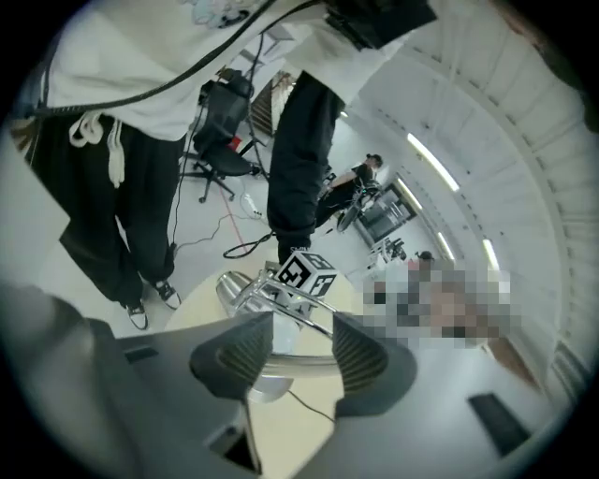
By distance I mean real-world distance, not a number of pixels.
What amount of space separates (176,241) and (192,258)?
0.196m

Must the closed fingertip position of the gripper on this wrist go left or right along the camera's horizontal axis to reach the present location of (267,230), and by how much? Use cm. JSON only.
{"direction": "left", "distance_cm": 41.0}

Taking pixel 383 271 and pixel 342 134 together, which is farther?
pixel 342 134

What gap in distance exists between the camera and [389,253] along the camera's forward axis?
10.320 feet

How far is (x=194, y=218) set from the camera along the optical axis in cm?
110.9

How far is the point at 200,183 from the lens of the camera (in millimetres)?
1338

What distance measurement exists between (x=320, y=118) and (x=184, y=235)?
129.1 cm

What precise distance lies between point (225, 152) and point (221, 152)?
5.0 centimetres

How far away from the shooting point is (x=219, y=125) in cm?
78.3

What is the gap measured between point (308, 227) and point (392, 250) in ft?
11.983

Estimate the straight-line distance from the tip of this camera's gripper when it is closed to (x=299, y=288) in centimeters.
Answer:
10.0

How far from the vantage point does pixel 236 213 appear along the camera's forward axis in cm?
148.7

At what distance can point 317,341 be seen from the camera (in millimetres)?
364

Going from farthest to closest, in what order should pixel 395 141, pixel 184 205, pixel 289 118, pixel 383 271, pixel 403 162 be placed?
1. pixel 403 162
2. pixel 395 141
3. pixel 383 271
4. pixel 184 205
5. pixel 289 118

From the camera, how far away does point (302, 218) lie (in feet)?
0.837

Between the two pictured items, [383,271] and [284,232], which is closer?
[284,232]

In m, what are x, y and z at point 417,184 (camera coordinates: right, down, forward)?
(3.642, -1.786, 3.485)

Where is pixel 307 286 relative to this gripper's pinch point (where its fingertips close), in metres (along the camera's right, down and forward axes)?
(0.016, 0.013, 0.094)

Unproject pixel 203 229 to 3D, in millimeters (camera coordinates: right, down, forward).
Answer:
(-886, -110, 1125)

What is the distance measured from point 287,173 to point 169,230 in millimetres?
1247

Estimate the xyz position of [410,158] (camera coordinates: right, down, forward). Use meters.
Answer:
(2.832, -2.166, 2.800)

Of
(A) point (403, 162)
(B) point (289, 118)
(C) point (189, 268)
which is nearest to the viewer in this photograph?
(B) point (289, 118)

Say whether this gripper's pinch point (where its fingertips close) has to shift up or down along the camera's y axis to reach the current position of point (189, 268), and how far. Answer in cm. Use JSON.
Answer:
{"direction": "down", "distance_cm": 14.5}

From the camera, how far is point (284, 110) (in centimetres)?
19.0

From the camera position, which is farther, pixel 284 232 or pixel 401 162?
pixel 401 162

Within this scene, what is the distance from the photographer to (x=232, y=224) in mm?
1377

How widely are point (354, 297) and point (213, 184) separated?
1.831 meters
